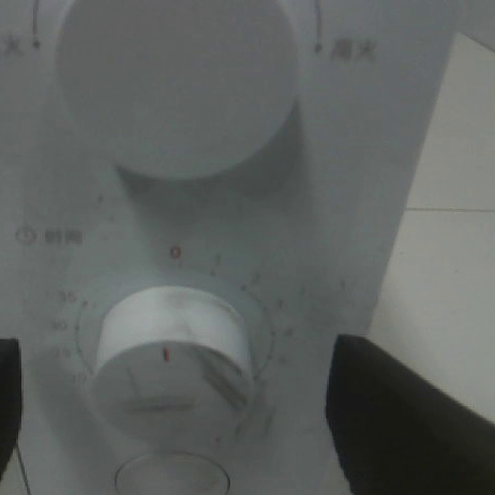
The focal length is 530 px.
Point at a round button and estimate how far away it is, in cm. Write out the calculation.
Location: (170, 485)
Endpoints: (115, 482), (228, 482)
Span in the image = 228 − 115 = 113 px
True span ≈ 3.5 cm
Depth = focal length × true span ÷ span in the image = 530 × 3.5 ÷ 113 = 16.4 cm
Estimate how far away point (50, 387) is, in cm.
14.4
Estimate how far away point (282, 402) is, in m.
0.14
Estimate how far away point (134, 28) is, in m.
0.08
